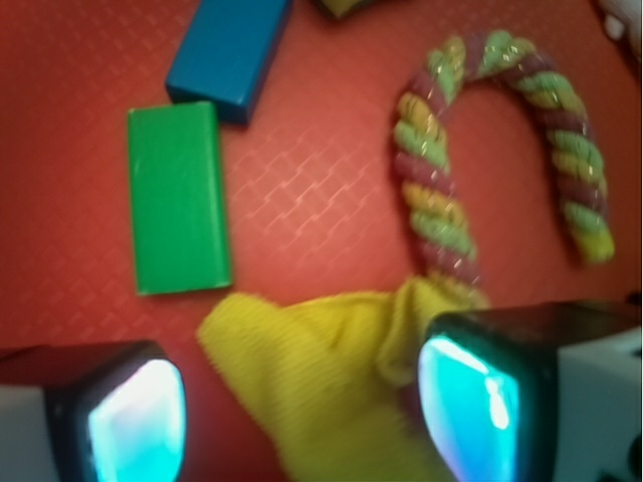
The range from the camera to the surface at <311, 86> is 13 cm.
In camera coordinates, the surface at <447, 21> has a depth of 14 cm.
Taking depth into account, the surface at <311, 86> and the surface at <36, 225> are 11 cm apart.
From the surface at <447, 21> to the surface at <131, 155> it is 14 cm.
